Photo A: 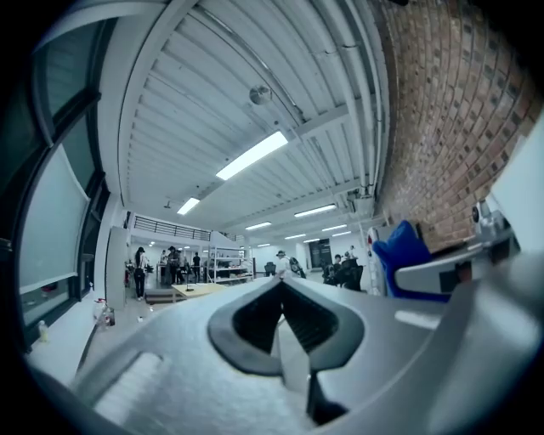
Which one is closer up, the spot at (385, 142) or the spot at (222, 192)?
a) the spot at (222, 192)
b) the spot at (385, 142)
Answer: b
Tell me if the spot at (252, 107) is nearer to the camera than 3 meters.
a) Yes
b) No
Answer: a
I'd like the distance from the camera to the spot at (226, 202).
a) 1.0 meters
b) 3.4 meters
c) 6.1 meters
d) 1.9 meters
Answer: b
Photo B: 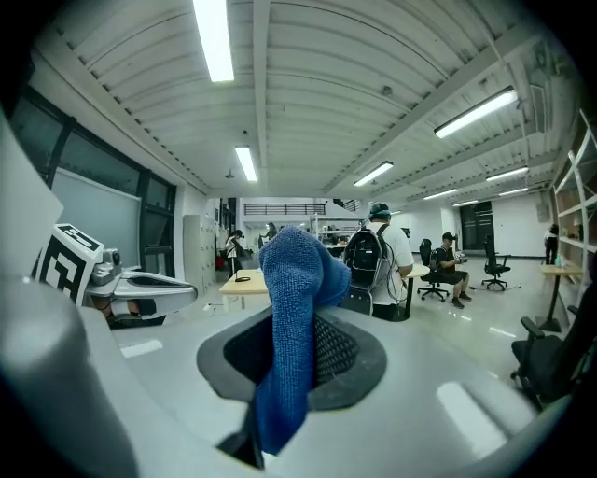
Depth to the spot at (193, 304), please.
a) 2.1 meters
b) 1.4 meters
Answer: a
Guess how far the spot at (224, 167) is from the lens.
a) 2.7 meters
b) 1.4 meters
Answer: a
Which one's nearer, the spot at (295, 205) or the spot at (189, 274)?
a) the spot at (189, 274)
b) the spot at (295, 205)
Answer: a
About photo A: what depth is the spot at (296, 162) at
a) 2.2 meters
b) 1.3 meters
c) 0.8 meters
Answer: a
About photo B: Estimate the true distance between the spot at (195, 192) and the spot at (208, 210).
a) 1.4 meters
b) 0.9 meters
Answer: b
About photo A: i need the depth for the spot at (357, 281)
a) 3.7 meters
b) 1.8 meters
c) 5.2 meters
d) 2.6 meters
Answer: b
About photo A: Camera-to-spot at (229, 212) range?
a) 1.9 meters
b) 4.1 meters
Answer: b
